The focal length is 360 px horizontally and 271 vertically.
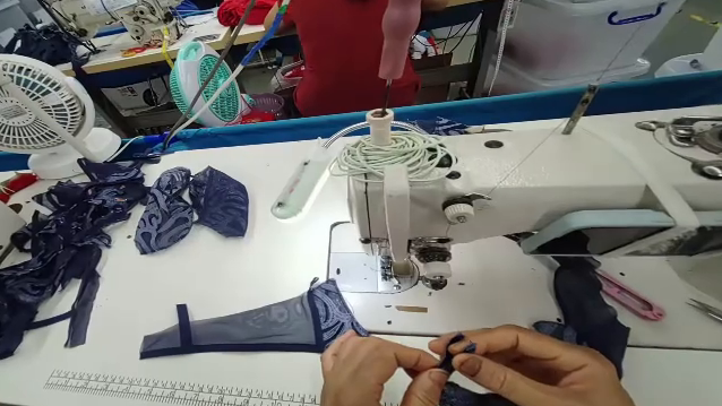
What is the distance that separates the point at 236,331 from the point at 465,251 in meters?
0.283

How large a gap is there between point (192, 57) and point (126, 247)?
858 millimetres

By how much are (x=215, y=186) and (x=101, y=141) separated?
0.362m

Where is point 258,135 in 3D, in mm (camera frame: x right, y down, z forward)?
(-221, -194, 741)

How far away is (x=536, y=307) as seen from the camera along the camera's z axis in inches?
15.23

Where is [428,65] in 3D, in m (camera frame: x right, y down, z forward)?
(0.327, -0.945, 1.972)

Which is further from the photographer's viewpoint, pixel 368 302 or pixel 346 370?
pixel 368 302

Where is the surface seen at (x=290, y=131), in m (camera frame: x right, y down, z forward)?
(-0.149, -0.201, 0.740)

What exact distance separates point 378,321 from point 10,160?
101.9 cm

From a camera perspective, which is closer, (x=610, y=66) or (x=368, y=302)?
(x=368, y=302)

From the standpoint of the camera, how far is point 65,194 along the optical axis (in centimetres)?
49.1

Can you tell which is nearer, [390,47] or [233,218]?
[390,47]

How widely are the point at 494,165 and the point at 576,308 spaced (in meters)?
0.243

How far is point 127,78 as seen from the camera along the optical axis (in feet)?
4.499

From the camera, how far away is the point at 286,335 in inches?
14.15

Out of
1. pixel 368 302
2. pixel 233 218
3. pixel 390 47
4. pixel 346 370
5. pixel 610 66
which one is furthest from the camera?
pixel 610 66

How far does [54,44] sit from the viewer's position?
128.2 cm

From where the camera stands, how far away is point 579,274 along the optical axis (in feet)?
1.346

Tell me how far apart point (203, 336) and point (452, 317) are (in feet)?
0.851

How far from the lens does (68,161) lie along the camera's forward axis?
0.605 metres

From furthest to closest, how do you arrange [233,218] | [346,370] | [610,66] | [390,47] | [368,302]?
[610,66] → [233,218] → [368,302] → [346,370] → [390,47]

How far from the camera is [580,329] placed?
0.363 meters

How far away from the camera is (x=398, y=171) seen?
0.204 m
